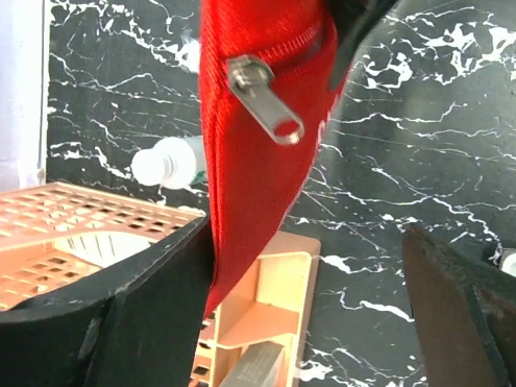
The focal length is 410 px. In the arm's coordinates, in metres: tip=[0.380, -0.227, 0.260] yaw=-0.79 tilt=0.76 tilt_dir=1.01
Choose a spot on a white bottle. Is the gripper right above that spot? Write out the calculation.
White bottle: pixel (175, 164)
Going straight down, the gripper lands at: (367, 166)
Error right in the image ≈ -0.153 m
Error up in the image ≈ 0.006 m
Image right, in the arm's axes = (cos(yaw), sin(yaw)) = (cos(-0.79), sin(-0.79)) = (0.704, -0.710)
Image up, in the arm's axes = (-sin(yaw), cos(yaw)) = (0.710, 0.704)
Move = error right * image right + error up * image up = -0.153 * (0.704, -0.710) + 0.006 * (0.710, 0.704) = (-0.103, 0.113) m
Target = tip + move = (0.380, -0.227) + (-0.103, 0.113) = (0.277, -0.114) m
Length of the move = sqrt((-0.103)^2 + 0.113^2) = 0.153 m
Lined up (within 0.02 m)? 0.153 >= 0.02, so no
